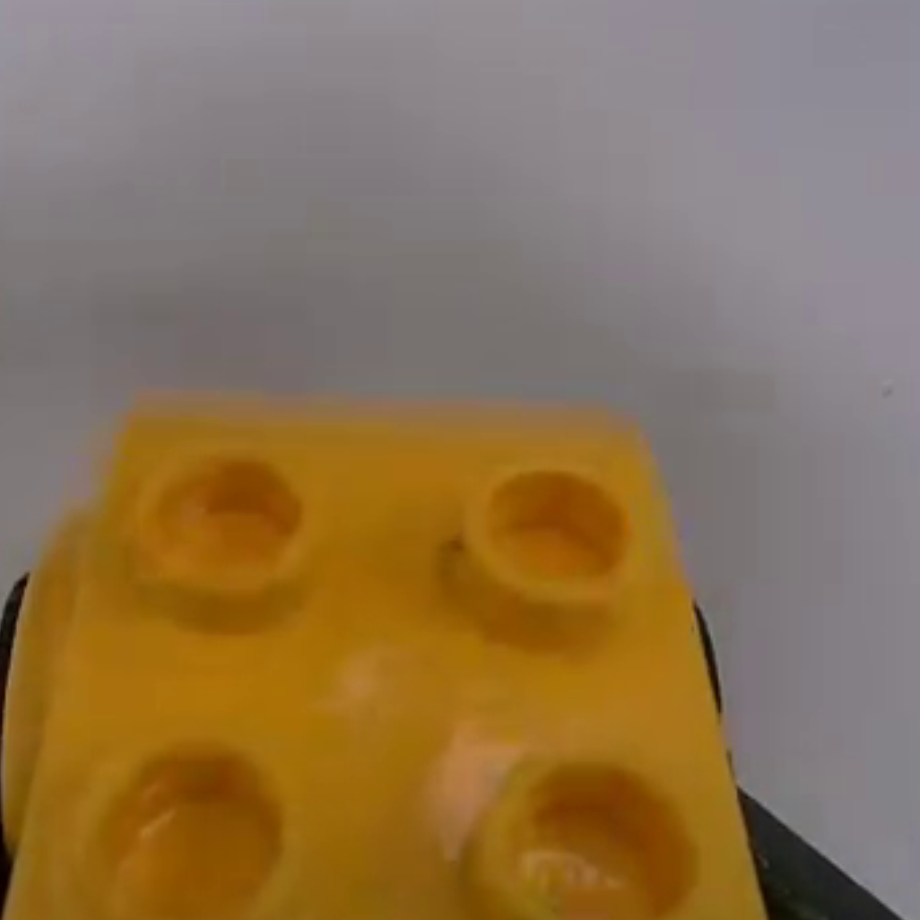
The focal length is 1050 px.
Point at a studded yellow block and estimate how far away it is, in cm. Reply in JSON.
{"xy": [369, 778], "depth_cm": 6.8}
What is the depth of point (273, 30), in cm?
21.4
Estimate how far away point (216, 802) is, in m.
0.067
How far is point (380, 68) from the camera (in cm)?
20.5
